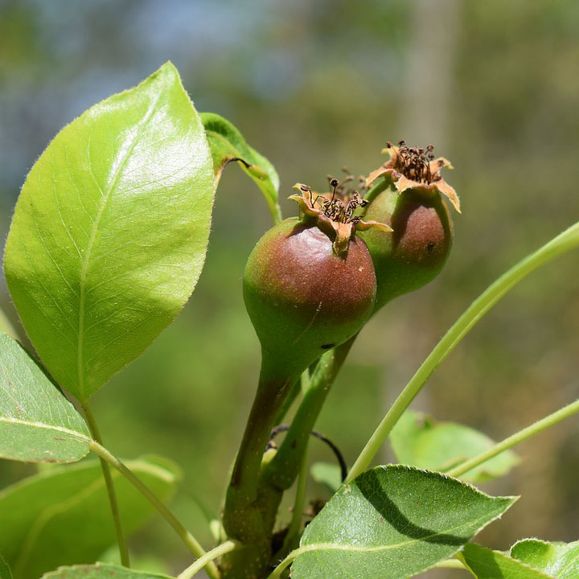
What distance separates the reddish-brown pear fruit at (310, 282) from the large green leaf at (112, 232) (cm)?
2.9 cm
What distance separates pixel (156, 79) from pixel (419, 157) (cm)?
4.1 cm
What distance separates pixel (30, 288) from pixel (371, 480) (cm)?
5.4 cm
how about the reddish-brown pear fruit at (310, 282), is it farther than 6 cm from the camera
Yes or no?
yes
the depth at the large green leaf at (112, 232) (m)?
0.139 m
